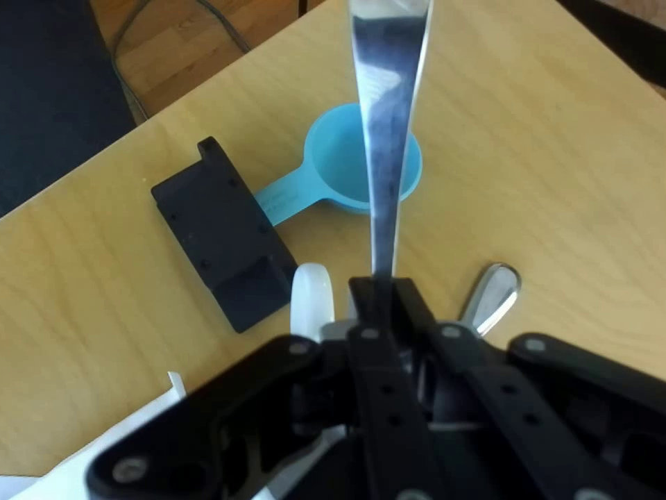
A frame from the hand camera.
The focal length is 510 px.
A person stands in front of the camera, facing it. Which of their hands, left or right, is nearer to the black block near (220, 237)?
right
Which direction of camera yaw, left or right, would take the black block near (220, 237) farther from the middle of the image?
right
